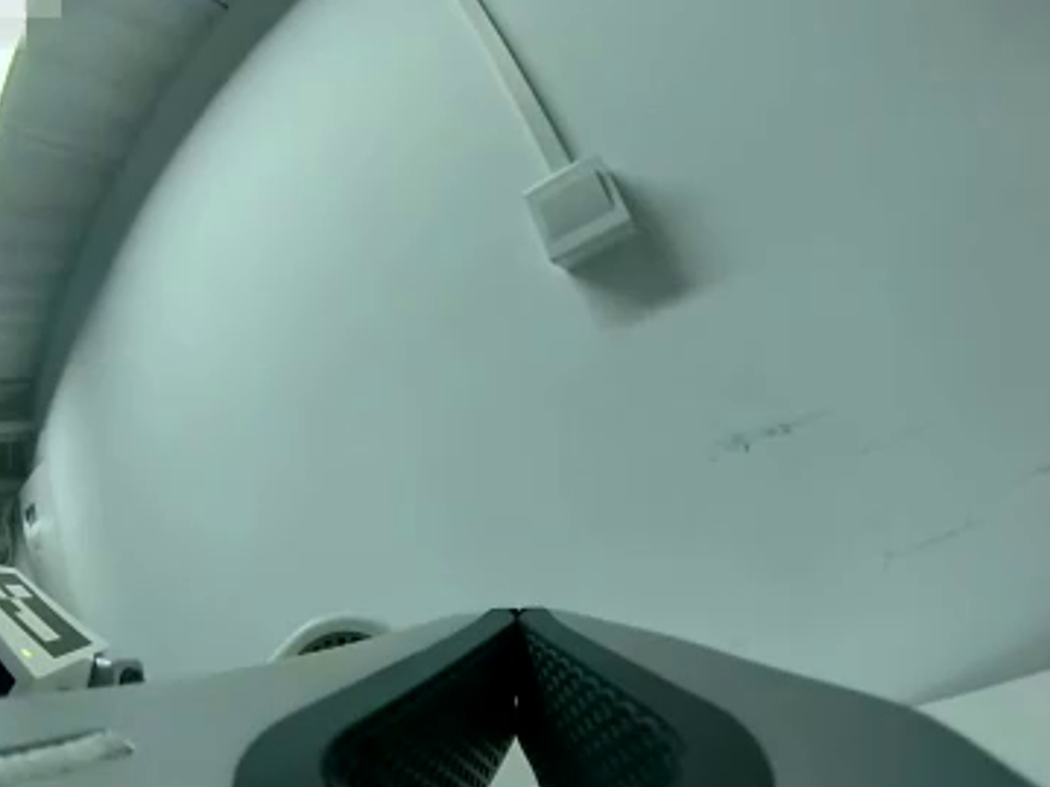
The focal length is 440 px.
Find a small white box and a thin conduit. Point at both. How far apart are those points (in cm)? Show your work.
Small white box: pixel (577, 212), depth: about 38.3 cm
Thin conduit: pixel (478, 16), depth: about 47.0 cm
Difference across the image: about 35.8 cm
Depth difference = 47.0 - 38.3 = 8.7 cm
Straight-line distance = sqrt(difference across the image^2 + depth difference^2) = sqrt(35.8^2 + 8.7^2) = 36.8 cm
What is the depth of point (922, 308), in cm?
30.1
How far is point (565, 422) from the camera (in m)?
0.440
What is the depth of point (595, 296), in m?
0.424
